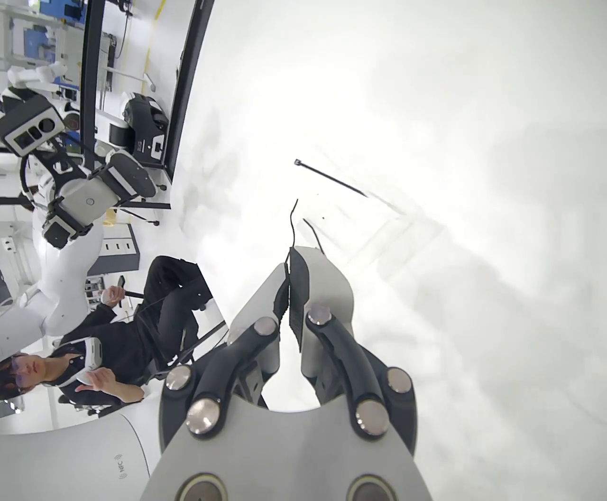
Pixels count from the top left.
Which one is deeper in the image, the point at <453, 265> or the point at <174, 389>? The point at <453, 265> lies farther out.
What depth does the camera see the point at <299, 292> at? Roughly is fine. About 99 millimeters.
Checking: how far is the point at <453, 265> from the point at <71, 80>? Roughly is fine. Straight line: 3649 millimeters.
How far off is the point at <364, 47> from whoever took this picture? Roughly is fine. I'd estimate 185 millimeters.
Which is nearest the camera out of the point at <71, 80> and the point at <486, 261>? The point at <486, 261>.
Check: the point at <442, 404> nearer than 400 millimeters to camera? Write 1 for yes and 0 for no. 1
